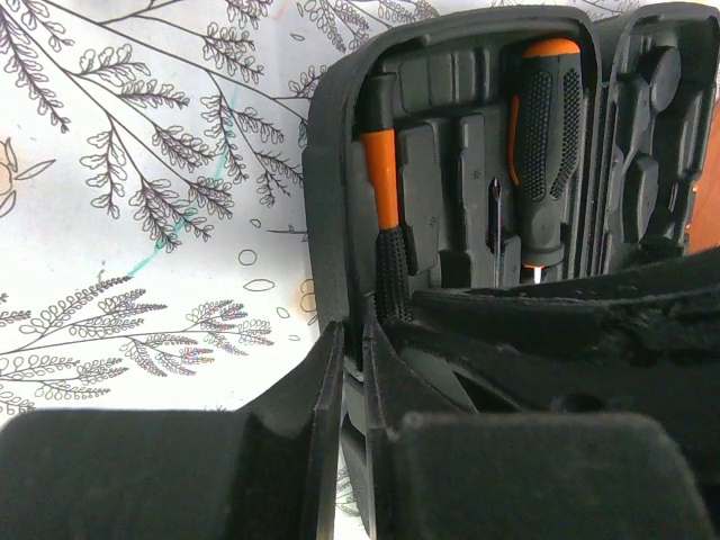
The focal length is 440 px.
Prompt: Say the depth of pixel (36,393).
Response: 4.6 in

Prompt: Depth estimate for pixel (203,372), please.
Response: 5.8 in

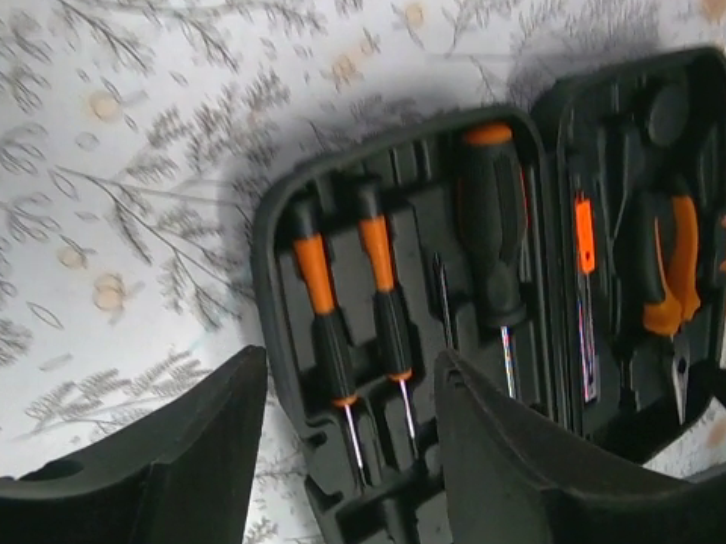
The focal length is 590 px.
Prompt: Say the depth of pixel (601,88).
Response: 12.3 in

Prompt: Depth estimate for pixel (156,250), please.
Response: 8.8 in

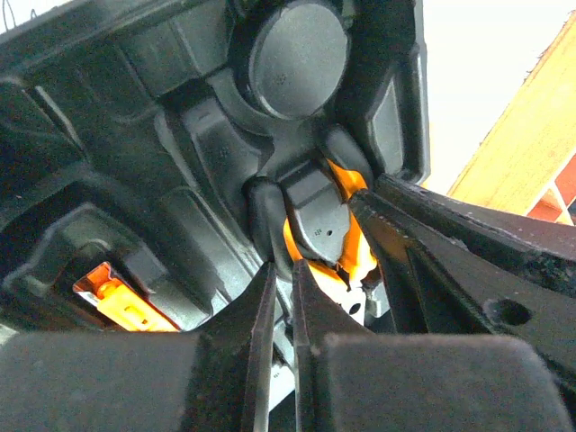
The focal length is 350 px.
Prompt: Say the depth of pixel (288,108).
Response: 4.3 in

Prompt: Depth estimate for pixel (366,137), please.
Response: 5.1 in

